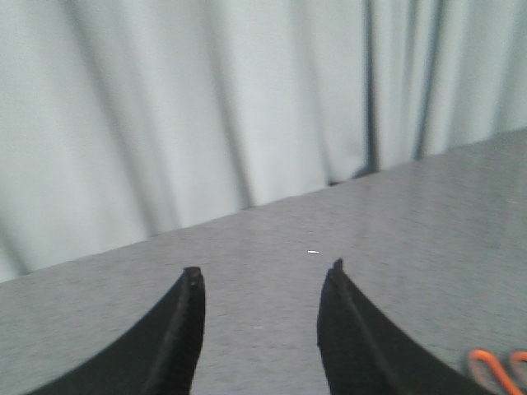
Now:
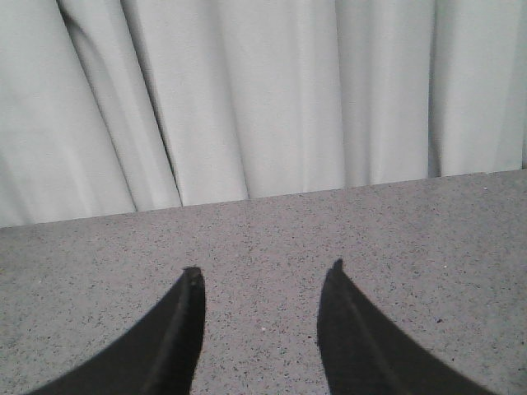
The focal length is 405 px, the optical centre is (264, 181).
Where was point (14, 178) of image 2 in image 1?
out of view
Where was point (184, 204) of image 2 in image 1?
out of view
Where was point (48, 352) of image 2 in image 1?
out of view
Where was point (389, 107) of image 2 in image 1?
[178, 142]
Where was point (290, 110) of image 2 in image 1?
[49, 157]
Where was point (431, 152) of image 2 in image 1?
[238, 182]
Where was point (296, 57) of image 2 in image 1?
[37, 91]
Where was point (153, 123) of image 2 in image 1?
out of view
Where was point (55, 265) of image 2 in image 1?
out of view
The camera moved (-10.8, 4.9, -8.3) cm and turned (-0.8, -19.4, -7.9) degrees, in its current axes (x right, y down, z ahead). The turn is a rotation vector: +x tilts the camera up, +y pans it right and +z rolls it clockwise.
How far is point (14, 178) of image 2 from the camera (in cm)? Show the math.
Same point in image 1: out of view, so can't triangulate
Estimated depth ≈ 62.0 cm
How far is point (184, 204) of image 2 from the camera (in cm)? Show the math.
Same point in image 1: out of view, so can't triangulate
Estimated depth ≈ 64.4 cm
